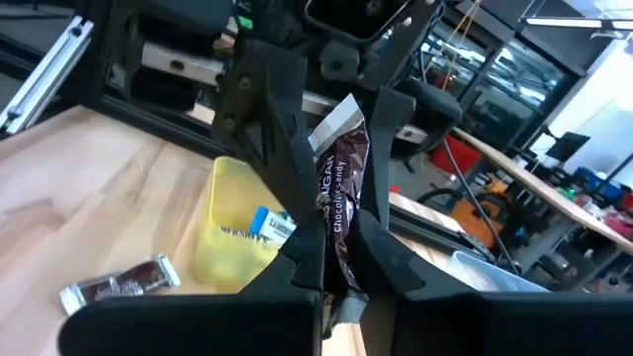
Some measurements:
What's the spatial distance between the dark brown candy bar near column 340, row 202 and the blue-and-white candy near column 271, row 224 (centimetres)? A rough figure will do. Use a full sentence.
The vector from the dark brown candy bar near column 340, row 202 to the blue-and-white candy near column 271, row 224 has a length of 28 cm.

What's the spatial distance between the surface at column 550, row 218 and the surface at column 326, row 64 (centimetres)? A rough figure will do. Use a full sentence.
The vector from the surface at column 550, row 218 to the surface at column 326, row 64 has a length of 300 cm.

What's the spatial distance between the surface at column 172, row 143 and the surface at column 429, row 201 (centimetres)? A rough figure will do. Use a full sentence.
The vector from the surface at column 172, row 143 to the surface at column 429, row 201 has a length of 310 cm.

